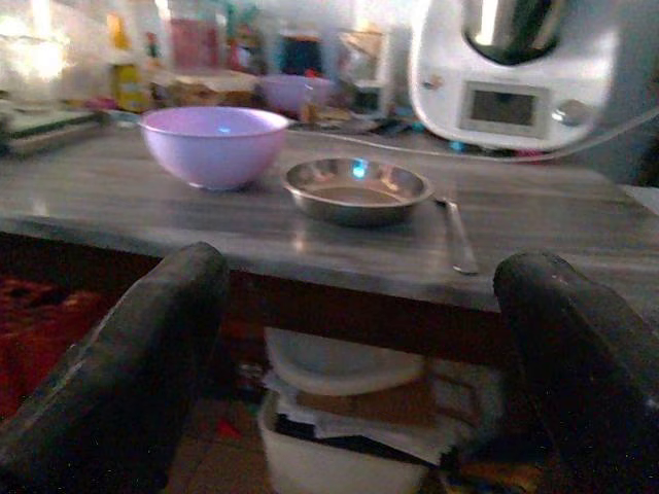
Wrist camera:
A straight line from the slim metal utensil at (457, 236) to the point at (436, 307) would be 9 cm long.
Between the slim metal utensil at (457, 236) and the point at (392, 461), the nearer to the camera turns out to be the slim metal utensil at (457, 236).
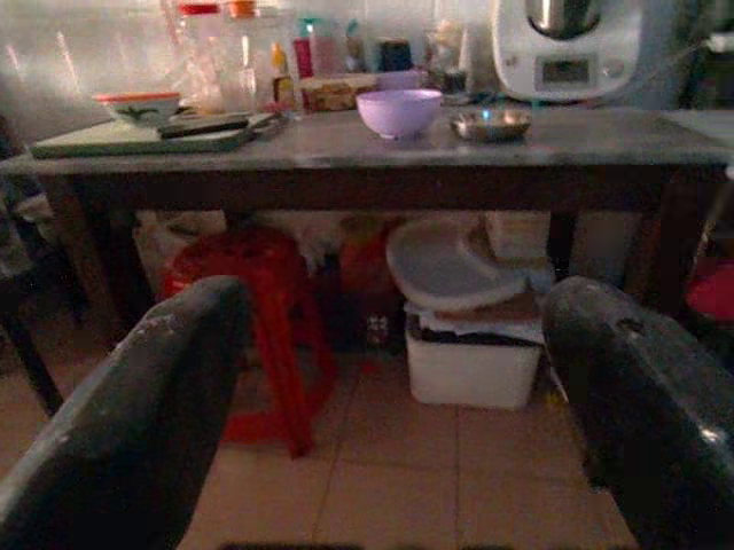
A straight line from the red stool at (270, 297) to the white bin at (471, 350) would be 47 cm long.
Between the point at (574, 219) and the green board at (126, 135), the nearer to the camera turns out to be the green board at (126, 135).
